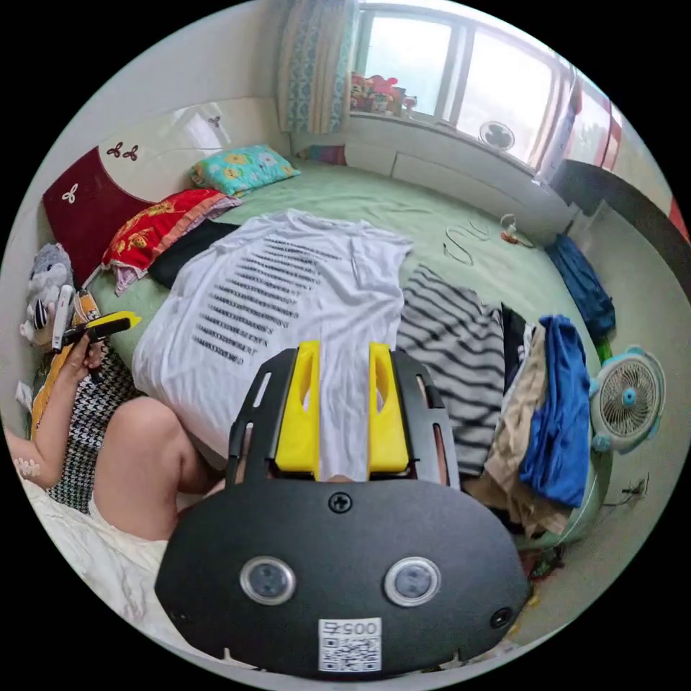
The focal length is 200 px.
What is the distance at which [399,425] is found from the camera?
0.233 feet

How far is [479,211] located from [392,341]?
4.063ft

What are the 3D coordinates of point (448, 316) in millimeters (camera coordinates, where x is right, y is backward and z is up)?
(187, -344, 61)

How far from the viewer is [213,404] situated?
11.03 inches

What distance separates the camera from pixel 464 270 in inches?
19.39

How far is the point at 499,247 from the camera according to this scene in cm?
65.3

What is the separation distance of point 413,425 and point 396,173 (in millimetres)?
1508

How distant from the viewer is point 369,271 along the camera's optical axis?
42.7cm

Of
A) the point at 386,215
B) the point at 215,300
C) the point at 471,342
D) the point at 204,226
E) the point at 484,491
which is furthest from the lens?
the point at 386,215

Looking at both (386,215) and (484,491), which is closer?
(484,491)

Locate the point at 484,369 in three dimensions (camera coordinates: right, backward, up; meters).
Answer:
(0.221, -0.280, -0.033)

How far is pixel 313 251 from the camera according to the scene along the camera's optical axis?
0.458 metres

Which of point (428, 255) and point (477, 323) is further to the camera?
point (428, 255)

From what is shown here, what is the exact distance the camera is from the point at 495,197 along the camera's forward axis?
0.837m

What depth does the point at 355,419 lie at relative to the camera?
0.264 metres

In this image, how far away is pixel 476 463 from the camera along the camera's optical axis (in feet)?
0.690

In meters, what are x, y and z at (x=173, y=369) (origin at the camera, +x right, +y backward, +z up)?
(-0.336, -0.300, -0.040)

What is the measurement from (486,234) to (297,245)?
2.794 ft

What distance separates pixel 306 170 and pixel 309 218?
0.790 meters

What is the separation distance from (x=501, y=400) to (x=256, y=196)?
108.2 centimetres

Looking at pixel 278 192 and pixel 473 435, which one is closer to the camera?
pixel 473 435

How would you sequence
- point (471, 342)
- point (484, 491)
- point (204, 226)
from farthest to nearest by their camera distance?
point (204, 226), point (471, 342), point (484, 491)

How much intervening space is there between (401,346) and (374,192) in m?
0.884
